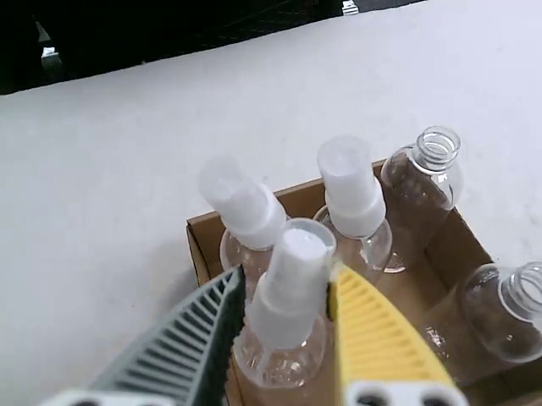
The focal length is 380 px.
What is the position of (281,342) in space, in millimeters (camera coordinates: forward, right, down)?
(145, 4, 53)

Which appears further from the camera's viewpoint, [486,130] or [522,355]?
[486,130]

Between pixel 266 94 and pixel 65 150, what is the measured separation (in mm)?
188

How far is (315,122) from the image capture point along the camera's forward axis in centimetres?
34.8

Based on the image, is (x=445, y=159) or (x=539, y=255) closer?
(x=445, y=159)

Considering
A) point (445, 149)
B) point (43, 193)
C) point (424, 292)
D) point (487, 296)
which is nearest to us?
point (487, 296)

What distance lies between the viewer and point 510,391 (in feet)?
0.720

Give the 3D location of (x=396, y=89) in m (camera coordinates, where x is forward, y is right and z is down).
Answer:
(0.368, 0.120, -0.109)

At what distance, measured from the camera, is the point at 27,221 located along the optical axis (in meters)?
0.298

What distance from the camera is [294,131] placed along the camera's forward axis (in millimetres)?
342

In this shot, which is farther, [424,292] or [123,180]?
[123,180]

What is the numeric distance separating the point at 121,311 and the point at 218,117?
187 millimetres

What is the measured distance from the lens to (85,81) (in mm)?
385

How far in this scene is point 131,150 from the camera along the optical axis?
0.335m

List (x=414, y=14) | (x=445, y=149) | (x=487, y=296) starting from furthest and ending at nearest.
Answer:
1. (x=414, y=14)
2. (x=445, y=149)
3. (x=487, y=296)

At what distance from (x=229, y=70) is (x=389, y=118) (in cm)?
16.7

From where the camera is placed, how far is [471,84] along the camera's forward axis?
0.369 m

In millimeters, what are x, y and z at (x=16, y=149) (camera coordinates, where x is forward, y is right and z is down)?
(339, -226, -47)

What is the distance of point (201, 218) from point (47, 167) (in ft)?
0.592

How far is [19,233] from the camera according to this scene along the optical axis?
293 millimetres

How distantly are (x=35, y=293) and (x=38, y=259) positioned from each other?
26 millimetres

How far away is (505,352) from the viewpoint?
15.6 centimetres

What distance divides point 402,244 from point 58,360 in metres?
0.228
